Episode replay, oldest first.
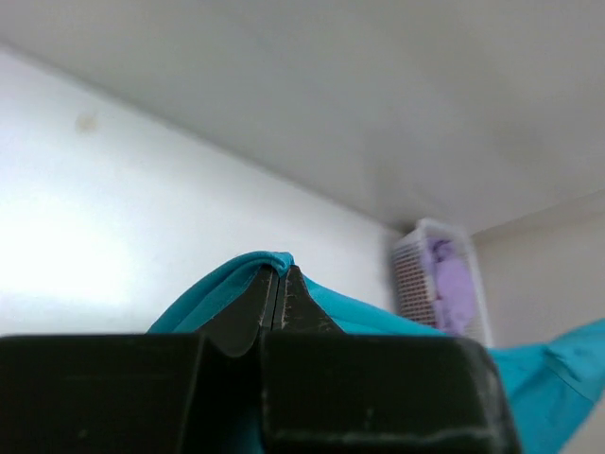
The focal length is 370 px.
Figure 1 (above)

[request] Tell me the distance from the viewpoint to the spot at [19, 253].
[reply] 36.7 cm.
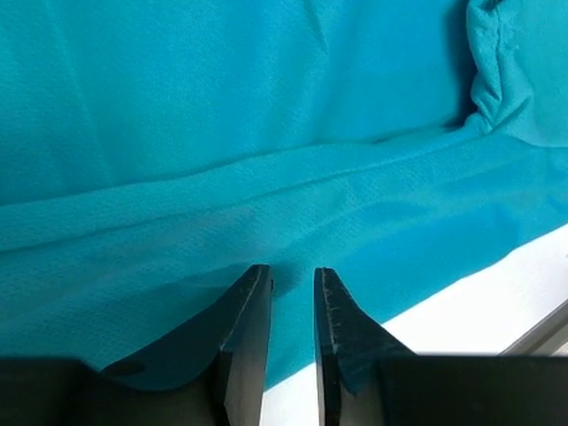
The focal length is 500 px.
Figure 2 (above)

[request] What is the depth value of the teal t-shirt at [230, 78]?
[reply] 13.8 cm.
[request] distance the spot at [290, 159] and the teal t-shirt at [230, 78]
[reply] 3.0 cm.
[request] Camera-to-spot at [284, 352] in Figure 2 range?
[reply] 17.6 cm.
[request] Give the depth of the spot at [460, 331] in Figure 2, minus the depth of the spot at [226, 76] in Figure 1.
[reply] -22.0 cm.
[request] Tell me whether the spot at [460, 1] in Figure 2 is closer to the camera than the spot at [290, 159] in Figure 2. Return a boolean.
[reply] False
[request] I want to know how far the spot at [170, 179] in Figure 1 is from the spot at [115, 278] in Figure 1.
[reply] 15.2 cm.
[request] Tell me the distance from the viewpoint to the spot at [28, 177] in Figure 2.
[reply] 11.5 cm.
